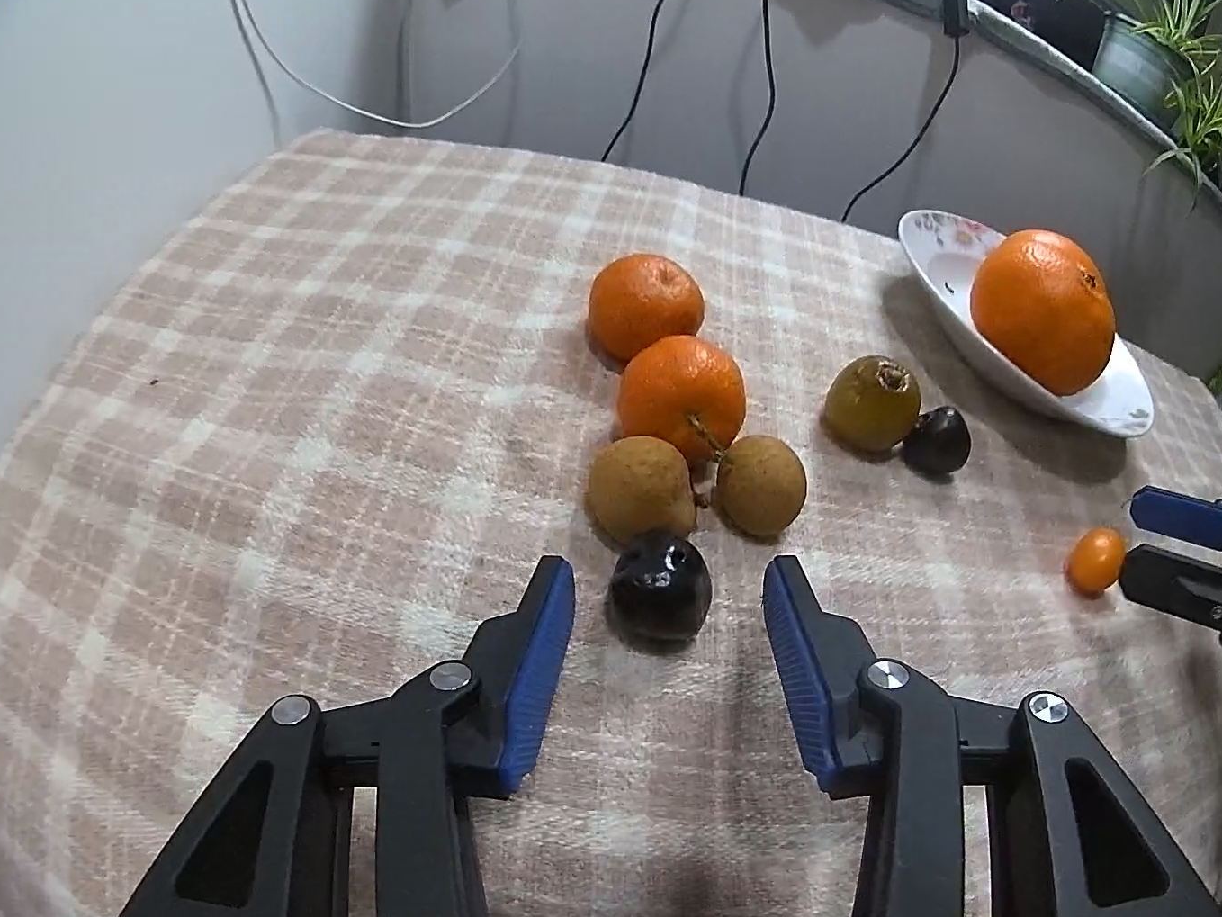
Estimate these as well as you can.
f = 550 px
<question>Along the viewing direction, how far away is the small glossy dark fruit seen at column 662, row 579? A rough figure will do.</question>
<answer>0.12 m</answer>
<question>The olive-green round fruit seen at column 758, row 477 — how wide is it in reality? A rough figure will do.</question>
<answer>0.03 m</answer>
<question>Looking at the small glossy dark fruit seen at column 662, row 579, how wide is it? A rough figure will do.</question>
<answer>0.02 m</answer>
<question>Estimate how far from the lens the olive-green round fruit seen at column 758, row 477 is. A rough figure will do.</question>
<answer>0.14 m</answer>
